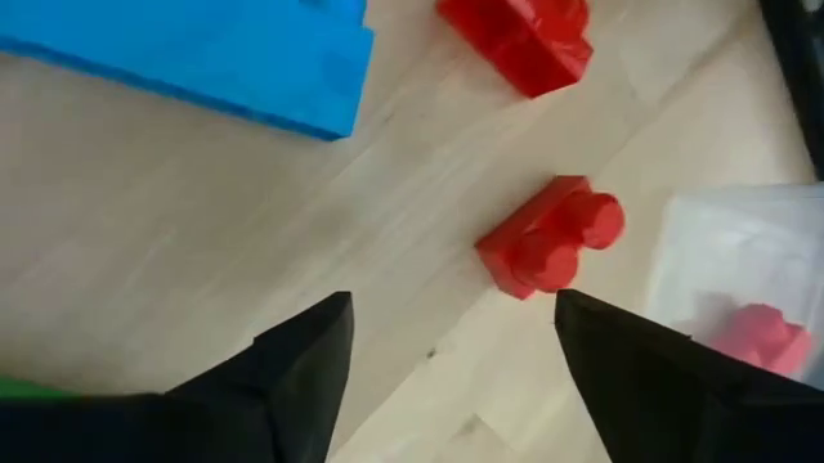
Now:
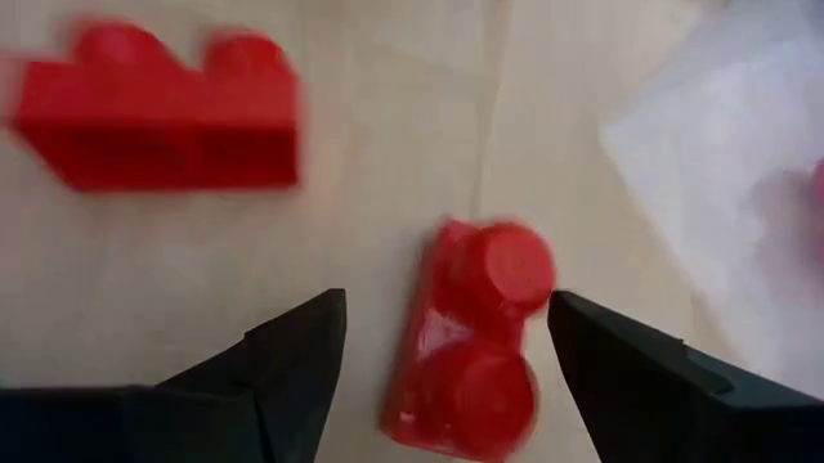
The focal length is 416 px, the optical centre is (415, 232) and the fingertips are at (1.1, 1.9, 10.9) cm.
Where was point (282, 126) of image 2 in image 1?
[574, 77]
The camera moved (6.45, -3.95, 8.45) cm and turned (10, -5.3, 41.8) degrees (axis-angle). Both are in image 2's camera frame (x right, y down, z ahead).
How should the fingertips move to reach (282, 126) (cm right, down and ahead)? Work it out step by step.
Same point in image 1: (574, 77)
Lens distortion: small
Without the rotation = (574, 77) rotated by (-10, 5.3, -41.8) degrees = (489, 72)
Parallax in x = 489 - 282 = 207 px
Pixels from centre = 489 - 415 = 74 px
Depth = (focal length * move right - pixels from centre * move ahead) / parallax = (416 * 6.45 - 74 * 8.45) / 207 = (2683.2 - 625.3) / 207 = 2057.9 / 207 = 9.9 cm
Right of the camera = (x - centre x) * depth / focal length = (282 - 415) * 9.9 / 416 = -3.2 cm
Down from the camera = (y - centre y) * depth / focal length = (126 - 232) * 9.9 / 416 = -2.5 cm
From the fingertips = (right, down, depth) - fingertips = (-3.2, -2.5, 9.9) - (1.1, 1.9, 10.9) = (-4.3, -4.4, -1.0) cm
Would the fingertips close on that exact spot? no
